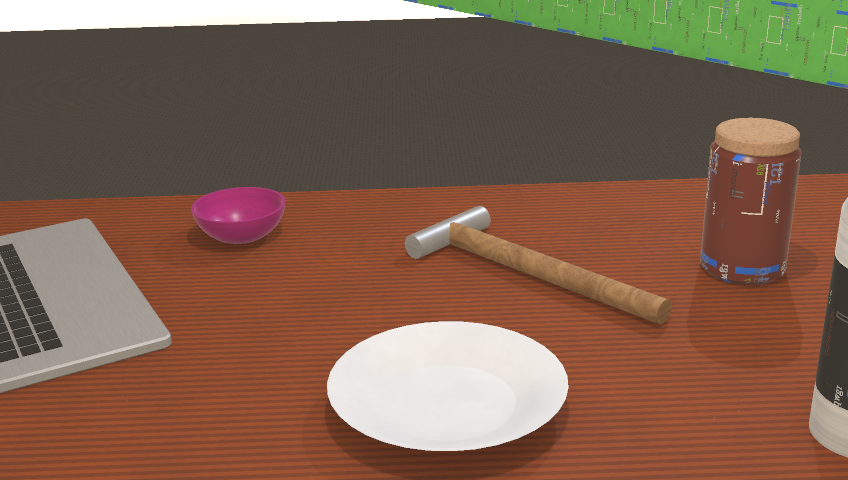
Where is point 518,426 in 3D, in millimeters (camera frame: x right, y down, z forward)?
(74, 146, 815)

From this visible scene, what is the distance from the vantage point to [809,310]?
999 mm

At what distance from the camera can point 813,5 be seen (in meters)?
4.214

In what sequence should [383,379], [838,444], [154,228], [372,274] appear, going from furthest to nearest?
[154,228] → [372,274] → [383,379] → [838,444]

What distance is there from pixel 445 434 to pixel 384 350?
12.2cm

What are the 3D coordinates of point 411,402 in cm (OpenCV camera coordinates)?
(-1.0, 13.4, 86.4)

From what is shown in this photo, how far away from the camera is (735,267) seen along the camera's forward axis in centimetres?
104.0

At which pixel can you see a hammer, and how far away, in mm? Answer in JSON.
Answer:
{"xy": [534, 264], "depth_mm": 1062}

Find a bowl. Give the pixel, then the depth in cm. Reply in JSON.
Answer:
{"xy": [239, 210], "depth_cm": 122.3}

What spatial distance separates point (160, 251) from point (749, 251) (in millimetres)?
627

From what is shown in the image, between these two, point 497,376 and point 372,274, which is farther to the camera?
point 372,274

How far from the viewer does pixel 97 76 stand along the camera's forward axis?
4672 millimetres

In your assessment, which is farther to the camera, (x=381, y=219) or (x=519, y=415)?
(x=381, y=219)

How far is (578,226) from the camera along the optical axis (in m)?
1.194

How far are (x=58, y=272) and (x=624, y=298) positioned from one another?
58.0cm

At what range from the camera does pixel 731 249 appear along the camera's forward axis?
1.036 metres

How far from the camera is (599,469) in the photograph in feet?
2.567

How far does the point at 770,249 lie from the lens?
1.029 metres

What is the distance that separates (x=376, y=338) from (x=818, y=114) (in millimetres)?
3409
